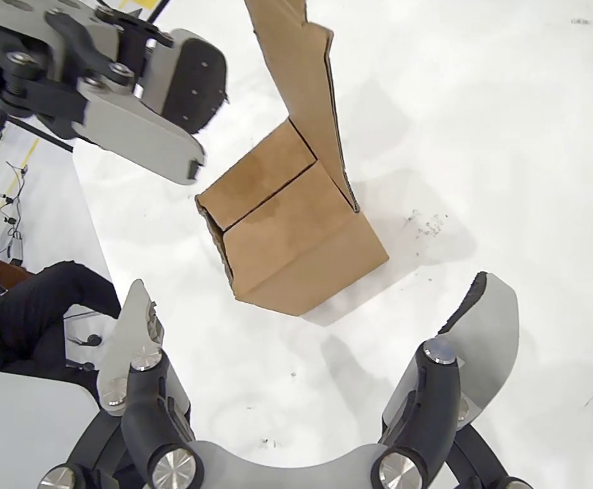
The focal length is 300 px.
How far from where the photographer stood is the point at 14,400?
0.302 metres

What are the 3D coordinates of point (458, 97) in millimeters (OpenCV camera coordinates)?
(112, -104, 215)

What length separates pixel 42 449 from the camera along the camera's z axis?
286 mm

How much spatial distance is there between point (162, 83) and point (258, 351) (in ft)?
0.647

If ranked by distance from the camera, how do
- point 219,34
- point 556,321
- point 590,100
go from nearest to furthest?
point 556,321, point 590,100, point 219,34

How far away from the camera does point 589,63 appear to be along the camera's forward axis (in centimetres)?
17.7

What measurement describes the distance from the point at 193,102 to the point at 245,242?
11.1cm

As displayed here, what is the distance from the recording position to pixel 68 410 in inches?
13.38

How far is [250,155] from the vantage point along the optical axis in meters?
0.187

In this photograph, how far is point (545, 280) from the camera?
158 millimetres

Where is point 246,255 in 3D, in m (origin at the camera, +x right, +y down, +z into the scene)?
(-0.030, 0.007, 0.168)

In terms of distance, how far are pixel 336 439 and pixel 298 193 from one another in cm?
15.8

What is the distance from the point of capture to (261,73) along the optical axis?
33.6 centimetres

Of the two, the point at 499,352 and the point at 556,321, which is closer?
the point at 499,352

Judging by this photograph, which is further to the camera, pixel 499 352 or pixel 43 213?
pixel 43 213

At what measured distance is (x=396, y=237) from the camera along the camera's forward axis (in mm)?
209

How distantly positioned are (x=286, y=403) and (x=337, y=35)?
0.328 m
